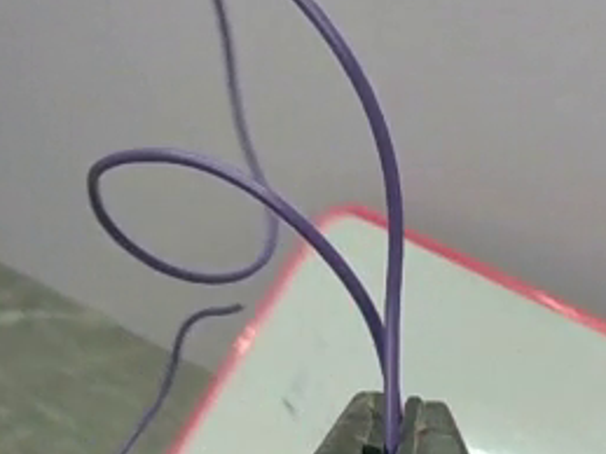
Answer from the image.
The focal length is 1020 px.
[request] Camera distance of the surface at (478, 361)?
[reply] Approximately 54.9 centimetres.
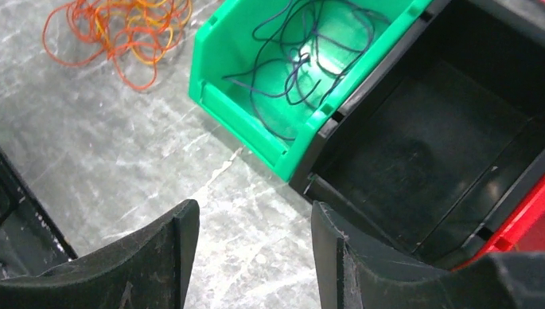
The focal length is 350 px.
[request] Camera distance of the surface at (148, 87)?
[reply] Approximately 35.7 centimetres.
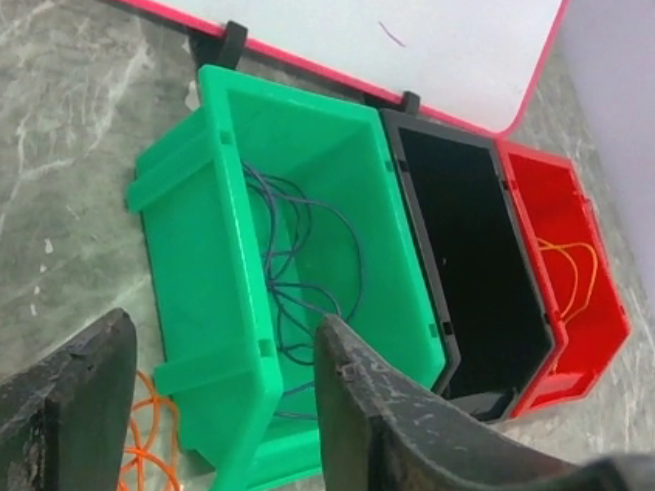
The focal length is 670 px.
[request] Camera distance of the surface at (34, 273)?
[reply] Approximately 28.0 centimetres.
